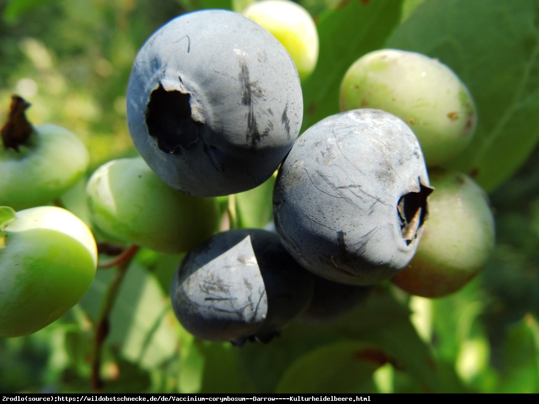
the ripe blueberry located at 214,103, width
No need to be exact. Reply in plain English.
Probably around 17 mm.
